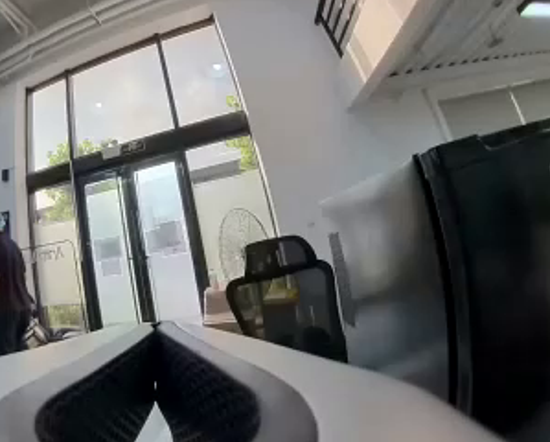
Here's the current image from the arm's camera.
Measured in 3D, the distance from pixel (276, 225) to pixel (19, 214) is 3.55 m.
Pixel (78, 34) has a depth from the camera of 2.81 m.
From the lens, pixel (126, 2) is about 2.80 m away.
Relative to the camera, pixel (19, 214) sits at a depth of 2.78 m.
Pixel (126, 2) and pixel (78, 34) sit about 0.89 m from each other.
